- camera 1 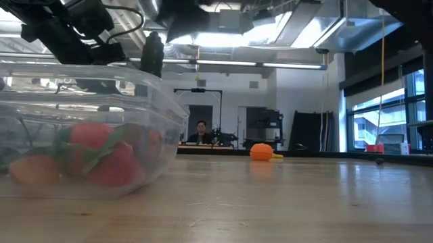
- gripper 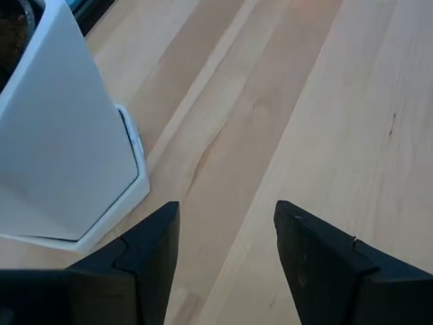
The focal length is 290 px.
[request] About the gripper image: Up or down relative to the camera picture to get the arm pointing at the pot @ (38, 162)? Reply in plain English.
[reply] Up, toward the pot @ (38, 162).
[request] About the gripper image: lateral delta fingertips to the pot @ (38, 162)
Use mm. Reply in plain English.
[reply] 79 mm left, approximately.
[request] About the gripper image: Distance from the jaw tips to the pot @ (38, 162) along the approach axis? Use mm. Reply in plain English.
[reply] 18 mm from the fingertips.
